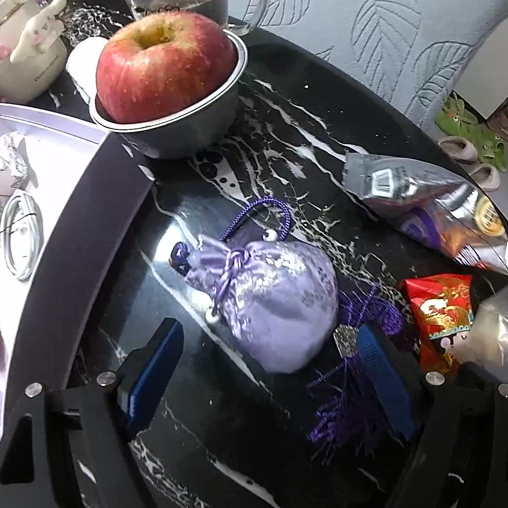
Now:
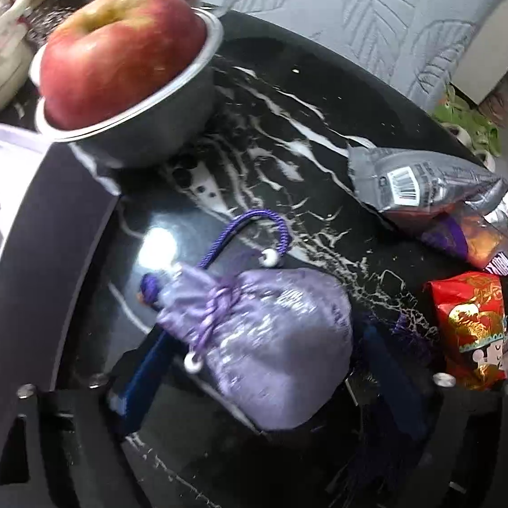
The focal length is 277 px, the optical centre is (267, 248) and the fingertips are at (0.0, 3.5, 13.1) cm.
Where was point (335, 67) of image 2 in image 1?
[340, 84]
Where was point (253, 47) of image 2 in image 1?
[271, 63]
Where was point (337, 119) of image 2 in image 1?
[337, 129]
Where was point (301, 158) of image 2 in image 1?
[305, 160]
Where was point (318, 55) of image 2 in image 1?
[326, 72]
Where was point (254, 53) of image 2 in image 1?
[271, 68]
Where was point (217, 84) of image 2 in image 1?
[240, 94]
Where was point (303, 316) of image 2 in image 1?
[296, 273]
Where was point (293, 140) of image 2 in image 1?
[300, 145]
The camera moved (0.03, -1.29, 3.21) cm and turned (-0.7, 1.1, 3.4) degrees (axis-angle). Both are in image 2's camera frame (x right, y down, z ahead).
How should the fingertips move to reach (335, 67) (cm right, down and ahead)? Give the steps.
Same point in image 1: (340, 84)
Lens distortion: too large to triangulate
Estimated depth ≈ 16.0 cm
Right of the camera ≈ 4.8 cm
Down from the camera ≈ -12.8 cm
Offset = (right, down, depth) − fingertips = (4.8, -12.8, 16.0) − (0.0, 3.5, 13.1) = (4.8, -16.3, 2.9) cm
Between the fingers? no
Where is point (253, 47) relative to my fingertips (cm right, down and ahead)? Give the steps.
Same point in image 1: (271, 63)
Lens distortion: too large to triangulate
Estimated depth ≈ 16.3 cm
Right of the camera ≈ -1.0 cm
Down from the camera ≈ -14.7 cm
Offset = (right, down, depth) − fingertips = (-1.0, -14.7, 16.3) − (0.0, 3.5, 13.1) = (-1.0, -18.2, 3.2) cm
Between the fingers? no
